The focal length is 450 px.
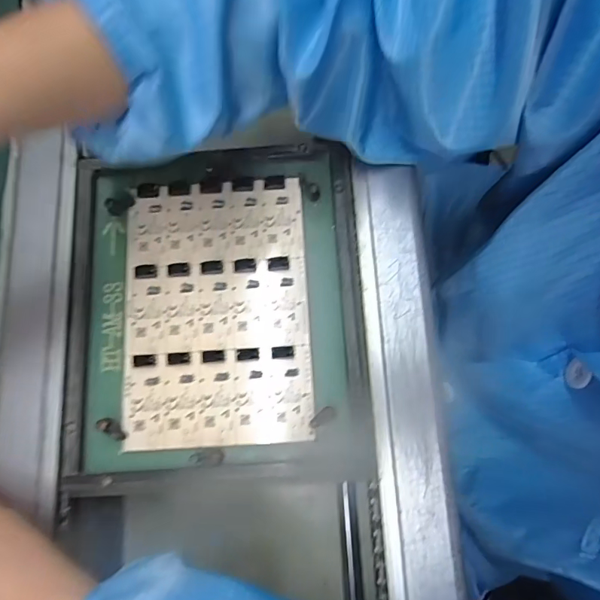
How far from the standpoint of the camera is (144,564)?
22.2 cm

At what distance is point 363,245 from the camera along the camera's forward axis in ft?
1.085

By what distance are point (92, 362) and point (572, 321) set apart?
12.53 inches

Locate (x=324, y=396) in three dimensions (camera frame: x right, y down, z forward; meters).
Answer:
(0.017, 0.067, 0.301)

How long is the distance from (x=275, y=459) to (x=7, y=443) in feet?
0.596

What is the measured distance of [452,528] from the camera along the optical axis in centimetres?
27.1

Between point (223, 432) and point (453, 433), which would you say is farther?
point (453, 433)

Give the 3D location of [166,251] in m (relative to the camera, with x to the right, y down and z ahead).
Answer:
(-0.099, -0.035, 0.334)

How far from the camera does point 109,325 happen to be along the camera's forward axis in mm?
320

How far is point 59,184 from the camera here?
13.85 inches

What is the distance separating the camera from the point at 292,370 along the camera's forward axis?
30.8 centimetres

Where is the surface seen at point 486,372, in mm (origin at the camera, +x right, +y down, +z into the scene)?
(148, 59, 352)

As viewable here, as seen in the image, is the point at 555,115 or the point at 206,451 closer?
the point at 555,115

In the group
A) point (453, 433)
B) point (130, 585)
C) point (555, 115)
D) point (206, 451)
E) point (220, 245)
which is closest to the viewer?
point (130, 585)

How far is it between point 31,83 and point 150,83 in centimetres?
4.9

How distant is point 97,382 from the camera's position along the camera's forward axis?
1.011 feet

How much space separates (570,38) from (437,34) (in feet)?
0.209

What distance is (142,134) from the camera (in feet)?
0.747

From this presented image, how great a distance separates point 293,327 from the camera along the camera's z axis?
31.6 cm

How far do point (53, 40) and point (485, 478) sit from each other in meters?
0.372

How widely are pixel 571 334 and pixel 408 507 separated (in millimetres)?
150

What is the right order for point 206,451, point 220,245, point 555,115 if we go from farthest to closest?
point 220,245, point 206,451, point 555,115

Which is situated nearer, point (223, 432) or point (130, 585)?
point (130, 585)
